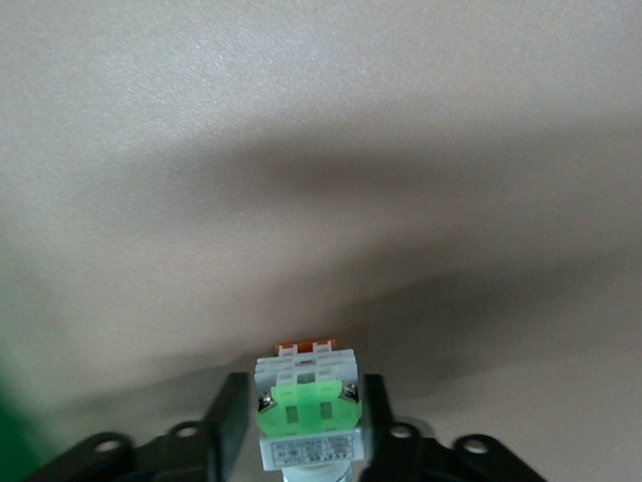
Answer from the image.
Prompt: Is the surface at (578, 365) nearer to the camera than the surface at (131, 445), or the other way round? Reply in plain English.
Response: The nearer one is the surface at (131, 445).

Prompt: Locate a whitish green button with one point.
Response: (306, 413)

